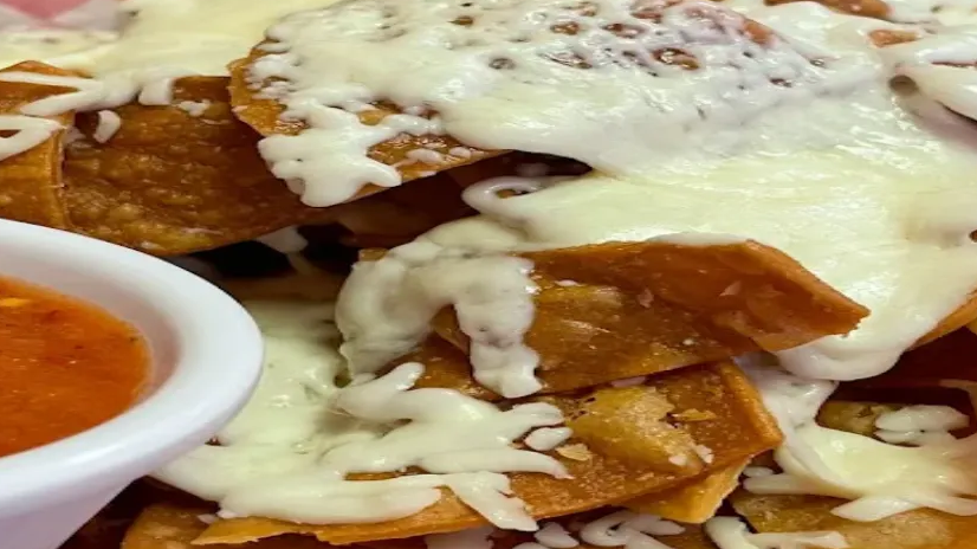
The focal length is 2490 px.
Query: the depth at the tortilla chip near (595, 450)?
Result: Around 25.1 centimeters.
